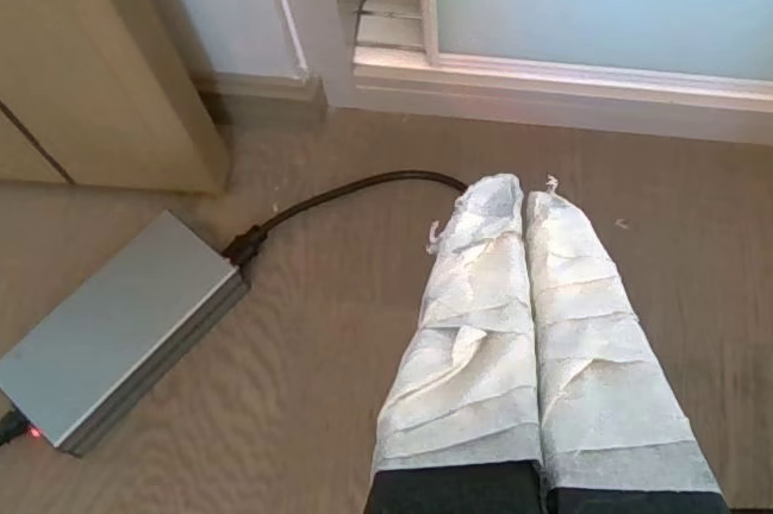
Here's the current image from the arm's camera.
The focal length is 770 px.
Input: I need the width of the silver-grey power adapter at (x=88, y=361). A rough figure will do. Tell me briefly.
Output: Maybe 0.11 metres.
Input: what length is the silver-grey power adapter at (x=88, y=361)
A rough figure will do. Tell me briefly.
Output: Roughly 0.22 metres.
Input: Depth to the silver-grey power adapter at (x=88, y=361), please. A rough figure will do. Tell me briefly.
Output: It's roughly 0.69 metres from the lens.
